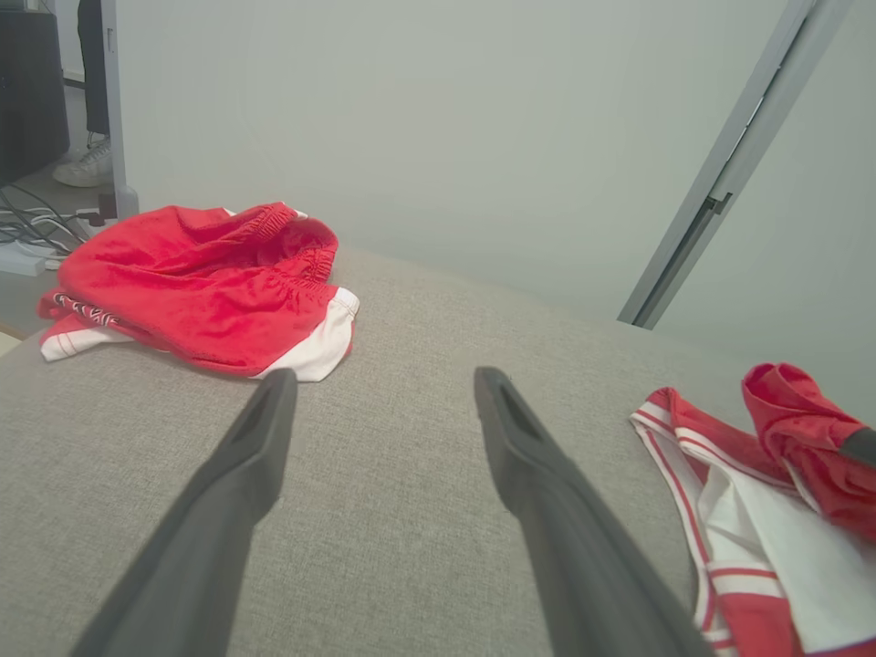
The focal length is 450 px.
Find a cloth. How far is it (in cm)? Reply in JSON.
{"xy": [192, 281], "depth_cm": 34.6}
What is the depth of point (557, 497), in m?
0.070
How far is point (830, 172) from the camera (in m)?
0.620
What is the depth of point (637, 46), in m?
0.606
